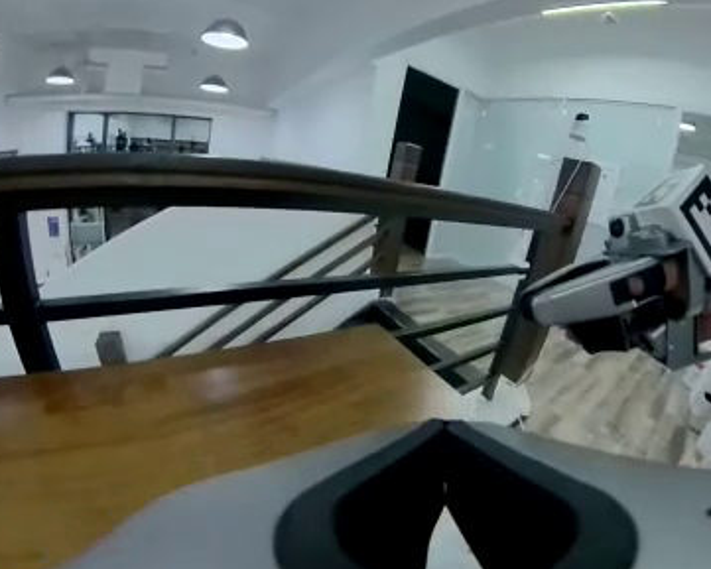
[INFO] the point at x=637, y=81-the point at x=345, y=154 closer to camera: the point at x=637, y=81
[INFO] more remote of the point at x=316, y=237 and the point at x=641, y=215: the point at x=316, y=237
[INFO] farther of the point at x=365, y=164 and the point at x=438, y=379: the point at x=365, y=164
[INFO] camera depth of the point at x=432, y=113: 11 feet
